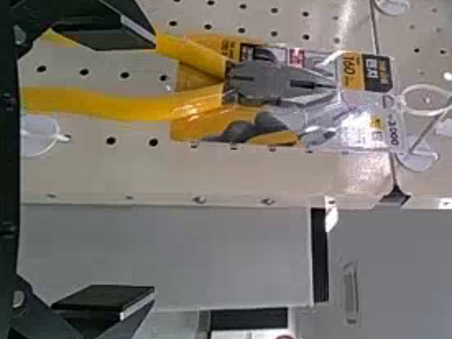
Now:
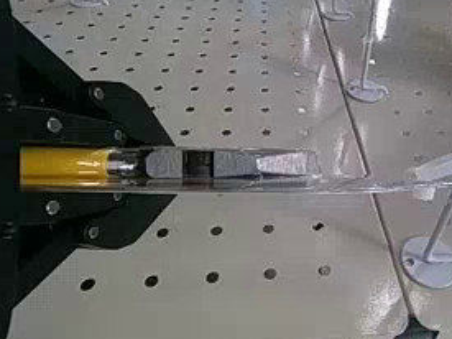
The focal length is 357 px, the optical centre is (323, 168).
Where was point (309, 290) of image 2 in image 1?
[334, 162]
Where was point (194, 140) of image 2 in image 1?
[250, 39]
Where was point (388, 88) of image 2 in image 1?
[410, 2]
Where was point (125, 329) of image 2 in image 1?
[223, 174]
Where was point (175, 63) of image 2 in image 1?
out of view
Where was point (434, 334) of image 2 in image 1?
[407, 197]
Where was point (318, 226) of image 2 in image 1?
hidden
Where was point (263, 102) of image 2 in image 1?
[304, 6]
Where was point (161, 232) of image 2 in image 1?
hidden
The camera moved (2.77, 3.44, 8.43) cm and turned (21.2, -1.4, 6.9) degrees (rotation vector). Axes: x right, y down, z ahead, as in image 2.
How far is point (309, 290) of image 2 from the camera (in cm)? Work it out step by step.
Same point in image 1: (334, 162)
Lens distortion: small
Without the rotation = (334, 162) rotated by (-21.2, 1.4, -6.9) degrees = (351, 297)
Disparity in x = 351 - 309 = 42 px
Pixels from centre = 351 - 323 = 28 px
Depth = (focal length × move right - pixels from centre × move ahead) / disparity = (357 × 2.77 - 28 × 8.43) / 42 = (988.89 - 236.04) / 42 = 752.85 / 42 = 17.9 cm
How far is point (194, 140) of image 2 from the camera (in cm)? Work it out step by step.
Same point in image 1: (250, 39)
Lens distortion: small
Without the rotation = (250, 39) rotated by (-21.2, 1.4, -6.9) degrees = (257, 185)
Disparity in x = 257 - 194 = 63 px
Pixels from centre = 257 - 323 = -66 px
Depth = (focal length × move right - pixels from centre × move ahead) / disparity = (357 × 2.77 - (-66) × 8.43) / 63 = (988.89 - (-556.38)) / 63 = 1545.27 / 63 = 24.5 cm
